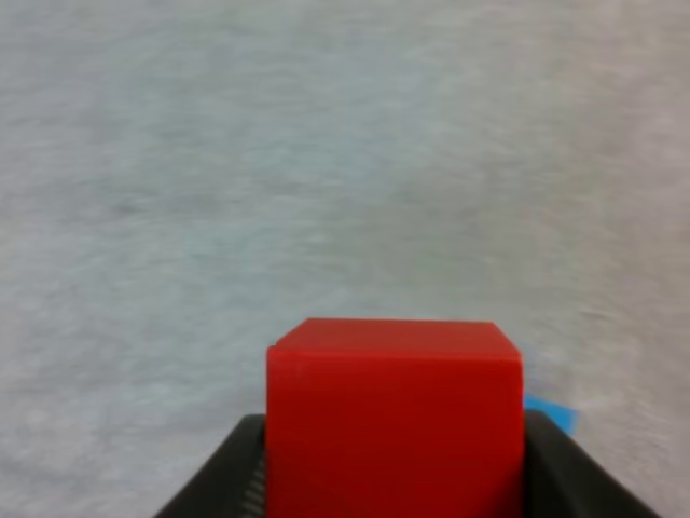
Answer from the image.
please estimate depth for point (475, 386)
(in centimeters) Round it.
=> Close to 10 centimeters.
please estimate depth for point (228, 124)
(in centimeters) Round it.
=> Close to 34 centimeters.
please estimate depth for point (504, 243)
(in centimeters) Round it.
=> Close to 34 centimeters.
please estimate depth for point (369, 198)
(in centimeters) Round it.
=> Close to 34 centimeters.
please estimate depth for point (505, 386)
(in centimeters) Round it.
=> Close to 10 centimeters.
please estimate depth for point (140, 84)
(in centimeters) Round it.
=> Close to 34 centimeters.
